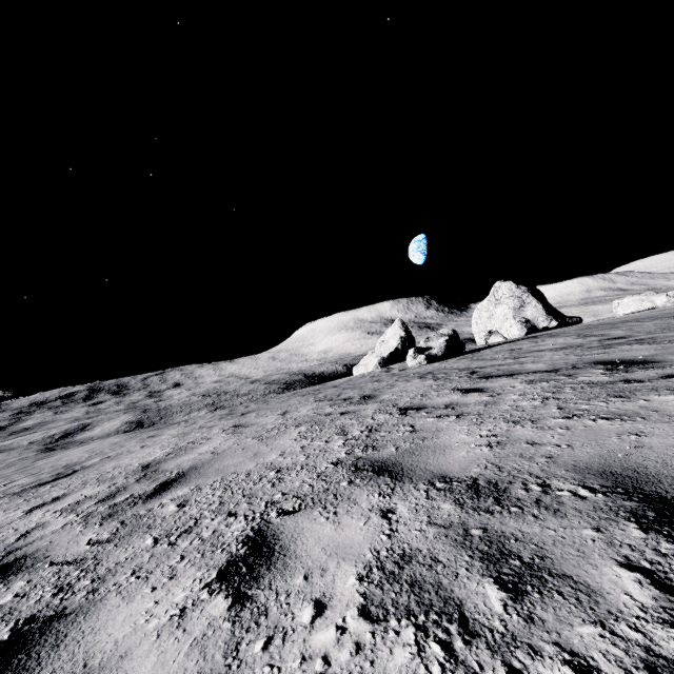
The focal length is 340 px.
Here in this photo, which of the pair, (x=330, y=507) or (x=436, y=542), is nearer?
(x=436, y=542)

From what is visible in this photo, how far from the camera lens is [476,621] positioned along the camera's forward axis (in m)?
1.07

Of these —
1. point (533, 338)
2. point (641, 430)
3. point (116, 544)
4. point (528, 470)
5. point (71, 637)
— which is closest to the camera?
point (71, 637)

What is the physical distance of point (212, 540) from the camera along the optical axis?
6.81ft

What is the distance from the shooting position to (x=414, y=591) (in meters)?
1.26

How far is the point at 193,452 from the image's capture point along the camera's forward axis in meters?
5.28

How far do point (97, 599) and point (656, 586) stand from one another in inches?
94.2

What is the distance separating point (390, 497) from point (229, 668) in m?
1.17

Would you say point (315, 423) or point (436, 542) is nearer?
point (436, 542)

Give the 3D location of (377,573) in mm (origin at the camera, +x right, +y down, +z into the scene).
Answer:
(170, 989, 1409)

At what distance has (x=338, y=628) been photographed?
1176 millimetres

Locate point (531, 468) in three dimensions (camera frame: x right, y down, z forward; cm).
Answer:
(116, 78, 201)

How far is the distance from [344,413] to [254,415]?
3608mm

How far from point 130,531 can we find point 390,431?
8.12 feet

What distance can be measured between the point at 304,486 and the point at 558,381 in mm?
3490

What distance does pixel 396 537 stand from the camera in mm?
1632

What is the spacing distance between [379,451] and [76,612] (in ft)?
7.22

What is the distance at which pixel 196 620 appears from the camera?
4.56 feet

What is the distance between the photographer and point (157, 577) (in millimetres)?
1803

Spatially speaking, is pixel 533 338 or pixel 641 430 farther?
pixel 533 338

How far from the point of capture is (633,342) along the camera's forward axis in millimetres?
6195

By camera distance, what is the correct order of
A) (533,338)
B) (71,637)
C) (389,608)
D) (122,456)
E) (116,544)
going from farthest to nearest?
(533,338)
(122,456)
(116,544)
(71,637)
(389,608)

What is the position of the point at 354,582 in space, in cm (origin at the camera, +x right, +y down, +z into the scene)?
(7, 101, 139)
